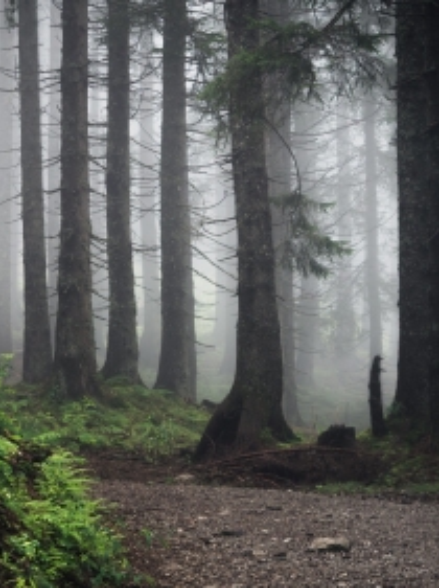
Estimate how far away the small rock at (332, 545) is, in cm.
600.8
